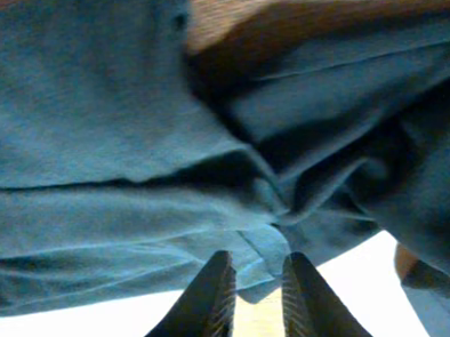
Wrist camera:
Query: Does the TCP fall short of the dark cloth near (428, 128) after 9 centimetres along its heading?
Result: no
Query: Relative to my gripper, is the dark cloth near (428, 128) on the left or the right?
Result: right
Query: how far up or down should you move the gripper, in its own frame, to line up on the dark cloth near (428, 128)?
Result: up by 2.0 centimetres
